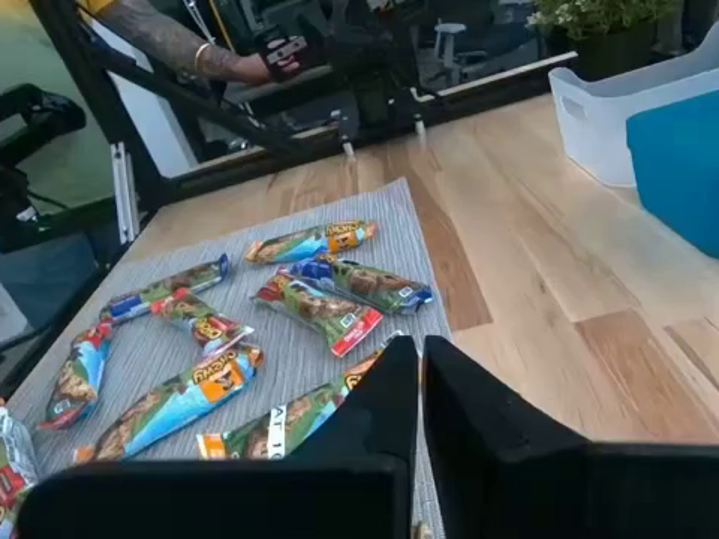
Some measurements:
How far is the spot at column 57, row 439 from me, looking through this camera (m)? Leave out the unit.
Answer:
0.352
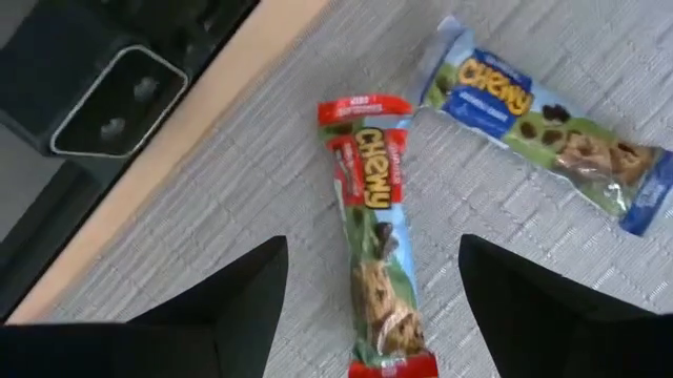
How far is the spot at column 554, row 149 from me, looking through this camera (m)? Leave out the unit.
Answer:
0.149
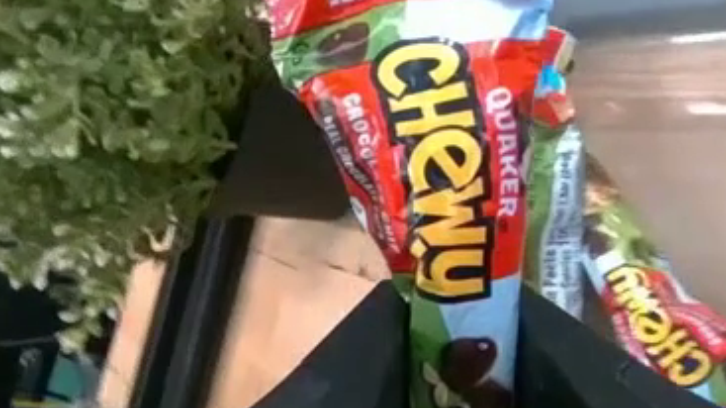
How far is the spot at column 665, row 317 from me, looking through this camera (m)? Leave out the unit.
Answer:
0.156
